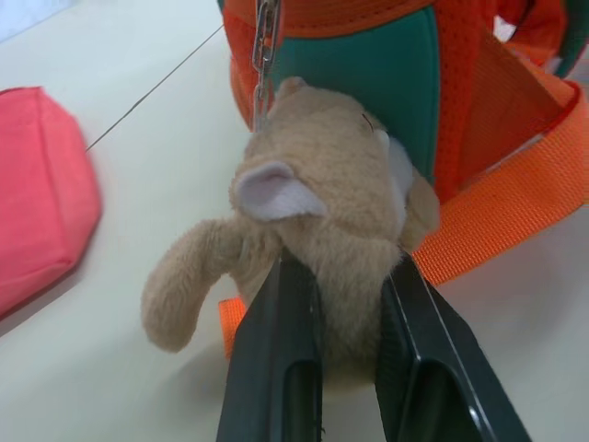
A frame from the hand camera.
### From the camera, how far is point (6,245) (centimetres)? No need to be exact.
18 cm.

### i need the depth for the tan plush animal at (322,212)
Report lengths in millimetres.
75 mm.

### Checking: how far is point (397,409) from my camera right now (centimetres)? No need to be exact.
6 cm.

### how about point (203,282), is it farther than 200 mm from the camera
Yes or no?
No.

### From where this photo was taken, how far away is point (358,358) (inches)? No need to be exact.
3 in.

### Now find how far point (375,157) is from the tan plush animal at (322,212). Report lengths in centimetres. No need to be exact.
2 cm.

